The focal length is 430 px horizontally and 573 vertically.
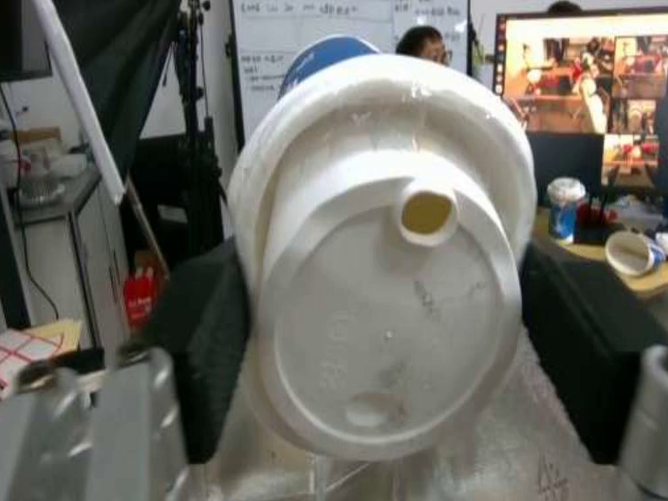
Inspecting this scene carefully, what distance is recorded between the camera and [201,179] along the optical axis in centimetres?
192.1

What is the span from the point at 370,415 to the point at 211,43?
2.57m

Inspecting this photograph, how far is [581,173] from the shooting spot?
115.8 cm

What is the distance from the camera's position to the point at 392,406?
0.413 feet

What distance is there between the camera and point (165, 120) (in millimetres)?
2597

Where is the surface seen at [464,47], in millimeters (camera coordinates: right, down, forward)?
(825, -963, 2658)

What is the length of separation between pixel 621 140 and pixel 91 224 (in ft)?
6.39

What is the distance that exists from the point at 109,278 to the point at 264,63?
44.70 inches

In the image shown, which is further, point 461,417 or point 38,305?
point 38,305

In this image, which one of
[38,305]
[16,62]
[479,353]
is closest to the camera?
[479,353]

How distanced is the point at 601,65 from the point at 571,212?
30.1cm

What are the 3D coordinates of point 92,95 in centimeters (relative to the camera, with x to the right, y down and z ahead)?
(-57.9, -28.0, 104.7)

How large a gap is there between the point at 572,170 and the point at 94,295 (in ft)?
5.72

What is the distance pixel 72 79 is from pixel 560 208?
123.9cm

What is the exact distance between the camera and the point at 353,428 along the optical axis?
0.414 feet

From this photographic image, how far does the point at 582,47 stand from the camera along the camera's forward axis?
1.11 metres

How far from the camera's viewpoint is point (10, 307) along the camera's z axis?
1.19m

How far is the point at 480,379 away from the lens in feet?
0.39

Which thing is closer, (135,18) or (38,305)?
(135,18)

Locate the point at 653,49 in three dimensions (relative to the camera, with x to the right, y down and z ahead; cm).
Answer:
(81.7, -38.5, 105.3)

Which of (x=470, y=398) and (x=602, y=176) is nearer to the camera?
(x=470, y=398)

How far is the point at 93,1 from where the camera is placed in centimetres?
103.2

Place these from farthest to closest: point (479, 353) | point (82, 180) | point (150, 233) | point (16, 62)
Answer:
point (150, 233) > point (82, 180) > point (16, 62) > point (479, 353)
